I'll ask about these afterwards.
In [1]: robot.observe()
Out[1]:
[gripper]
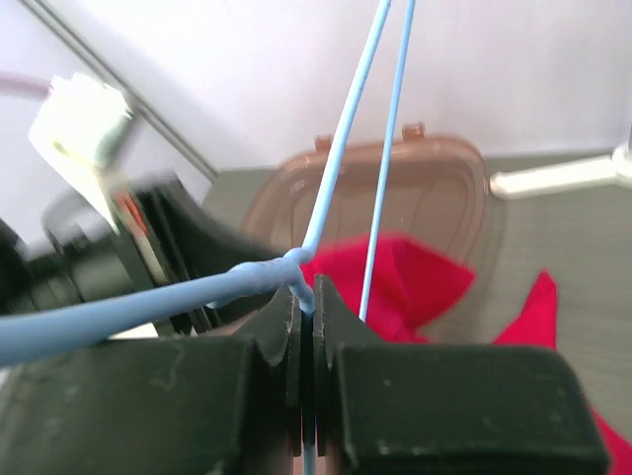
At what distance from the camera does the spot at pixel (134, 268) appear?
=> Maybe 20.8 centimeters.
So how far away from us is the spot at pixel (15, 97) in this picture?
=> 71.9 centimeters, roughly.
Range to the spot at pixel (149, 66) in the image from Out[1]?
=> Approximately 80.1 centimeters.
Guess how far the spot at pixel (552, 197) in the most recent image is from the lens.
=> Approximately 57.9 centimeters.
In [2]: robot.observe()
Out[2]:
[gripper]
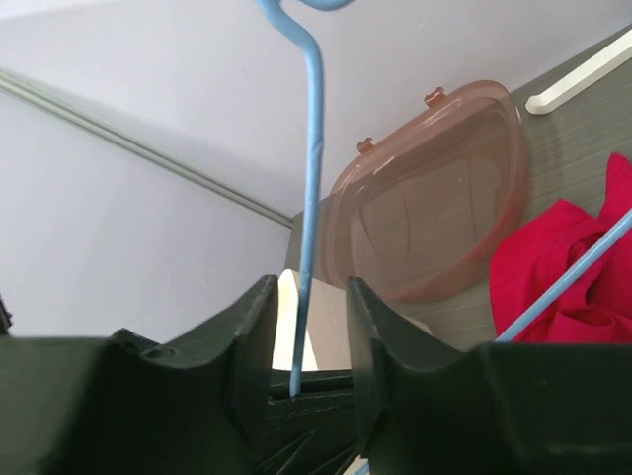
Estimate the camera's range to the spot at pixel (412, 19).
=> 61.2 centimeters from the camera.
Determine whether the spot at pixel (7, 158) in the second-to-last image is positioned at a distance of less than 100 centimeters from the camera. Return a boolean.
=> True
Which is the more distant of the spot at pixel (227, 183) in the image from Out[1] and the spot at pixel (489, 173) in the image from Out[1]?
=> The spot at pixel (227, 183) in the image from Out[1] is the more distant one.
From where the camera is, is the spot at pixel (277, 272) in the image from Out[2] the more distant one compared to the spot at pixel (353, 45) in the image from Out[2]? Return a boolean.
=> True
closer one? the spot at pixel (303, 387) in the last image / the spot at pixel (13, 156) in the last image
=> Looks like the spot at pixel (303, 387) in the last image.
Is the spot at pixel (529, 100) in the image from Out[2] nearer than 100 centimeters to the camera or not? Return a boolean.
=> True
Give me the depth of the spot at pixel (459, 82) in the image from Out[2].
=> I'd say 70.4 centimeters.
